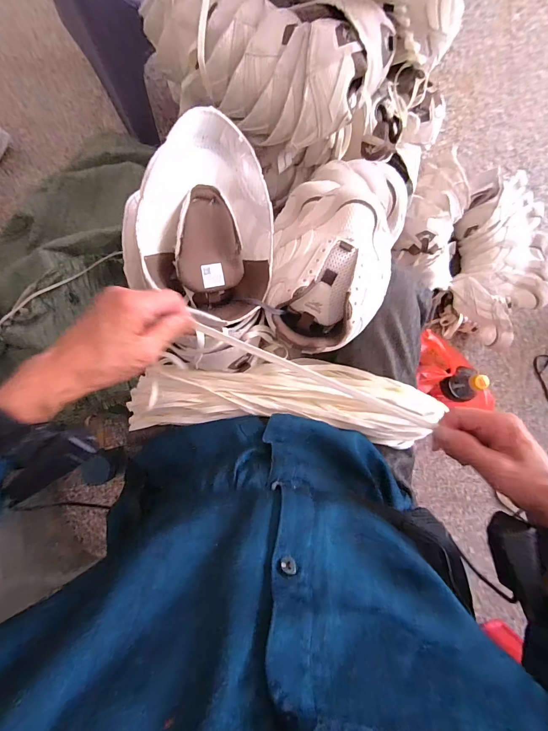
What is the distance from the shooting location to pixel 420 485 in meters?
0.859

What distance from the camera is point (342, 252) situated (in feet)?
1.328

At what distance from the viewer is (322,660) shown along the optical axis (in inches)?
7.25

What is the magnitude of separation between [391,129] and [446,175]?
0.909 feet

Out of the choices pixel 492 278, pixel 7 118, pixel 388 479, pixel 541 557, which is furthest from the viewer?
pixel 7 118

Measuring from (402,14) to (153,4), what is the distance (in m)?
0.342

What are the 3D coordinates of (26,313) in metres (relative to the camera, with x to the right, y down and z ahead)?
(-0.493, -0.103, 0.668)

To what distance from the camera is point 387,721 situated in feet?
0.541

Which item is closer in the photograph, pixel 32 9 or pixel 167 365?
pixel 167 365

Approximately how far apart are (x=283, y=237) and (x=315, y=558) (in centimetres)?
36.9

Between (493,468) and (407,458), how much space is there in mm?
162

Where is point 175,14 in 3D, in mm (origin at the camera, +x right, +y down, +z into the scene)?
(-134, -481, 460)

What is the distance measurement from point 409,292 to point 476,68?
101.5 centimetres

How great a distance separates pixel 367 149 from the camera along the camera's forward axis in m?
0.556

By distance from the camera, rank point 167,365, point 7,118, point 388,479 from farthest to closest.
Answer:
point 7,118 → point 167,365 → point 388,479

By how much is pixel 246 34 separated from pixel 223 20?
3.5 cm

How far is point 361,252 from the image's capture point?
40.6 cm

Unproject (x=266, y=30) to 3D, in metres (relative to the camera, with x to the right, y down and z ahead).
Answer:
(-0.010, -0.430, 0.431)

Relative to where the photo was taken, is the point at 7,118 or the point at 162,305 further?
the point at 7,118

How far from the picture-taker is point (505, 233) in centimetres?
78.4

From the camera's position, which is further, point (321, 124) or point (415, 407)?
point (321, 124)

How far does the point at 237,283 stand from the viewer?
1.369 ft

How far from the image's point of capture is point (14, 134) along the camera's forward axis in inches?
35.88
